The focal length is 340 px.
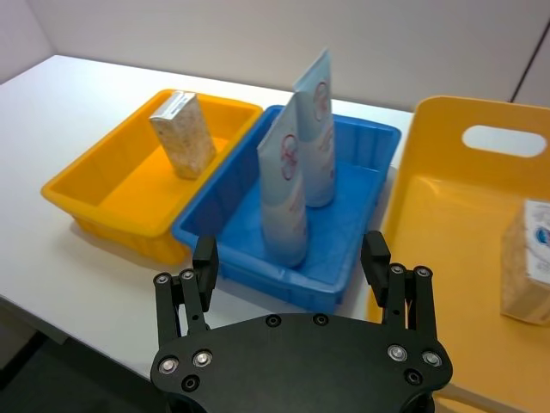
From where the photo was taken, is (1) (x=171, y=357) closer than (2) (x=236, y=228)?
Yes

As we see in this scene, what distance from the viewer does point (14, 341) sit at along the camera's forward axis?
978 mm

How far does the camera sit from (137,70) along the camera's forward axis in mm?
715

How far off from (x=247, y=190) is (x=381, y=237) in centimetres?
29.4

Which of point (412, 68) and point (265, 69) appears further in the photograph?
point (265, 69)

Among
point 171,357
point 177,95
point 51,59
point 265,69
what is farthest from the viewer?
point 51,59

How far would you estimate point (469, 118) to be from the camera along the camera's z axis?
14.59 inches

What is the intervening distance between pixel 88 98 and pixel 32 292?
0.424m

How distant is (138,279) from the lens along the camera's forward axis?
0.382 m

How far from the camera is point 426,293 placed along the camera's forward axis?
0.140 metres

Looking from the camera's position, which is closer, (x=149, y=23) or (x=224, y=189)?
(x=224, y=189)

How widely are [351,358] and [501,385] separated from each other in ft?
0.891

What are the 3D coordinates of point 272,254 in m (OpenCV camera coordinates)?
(-0.004, 0.050, 0.348)

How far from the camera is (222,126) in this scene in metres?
0.510

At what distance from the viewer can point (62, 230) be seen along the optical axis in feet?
1.442

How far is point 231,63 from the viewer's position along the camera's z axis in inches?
24.96

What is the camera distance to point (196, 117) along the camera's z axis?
44.0cm

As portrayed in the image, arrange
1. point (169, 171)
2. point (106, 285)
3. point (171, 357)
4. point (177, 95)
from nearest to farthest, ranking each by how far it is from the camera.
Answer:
point (171, 357) < point (106, 285) < point (177, 95) < point (169, 171)

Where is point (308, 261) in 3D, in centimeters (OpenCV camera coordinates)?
(3.5, 6.2, 37.4)

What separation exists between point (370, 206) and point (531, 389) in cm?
20.4

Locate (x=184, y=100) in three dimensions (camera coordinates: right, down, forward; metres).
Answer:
(-0.114, -0.131, 0.419)

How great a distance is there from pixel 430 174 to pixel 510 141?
0.503 feet

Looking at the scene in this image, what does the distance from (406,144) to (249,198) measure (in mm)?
207
